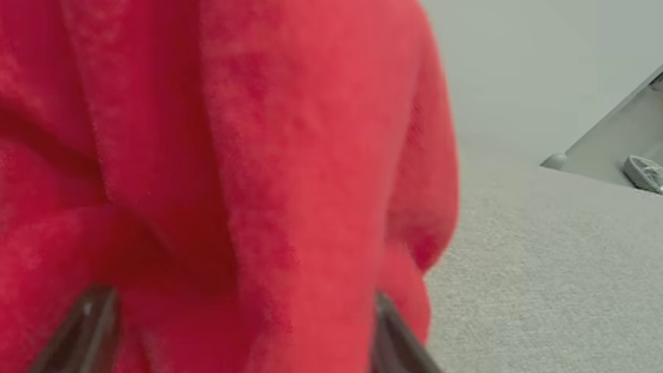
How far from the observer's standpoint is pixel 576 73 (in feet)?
3.074

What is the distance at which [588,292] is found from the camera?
0.412 metres

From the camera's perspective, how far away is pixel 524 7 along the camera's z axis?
32.00 inches

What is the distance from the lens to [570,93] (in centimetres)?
96.3

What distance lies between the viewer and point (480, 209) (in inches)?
16.81

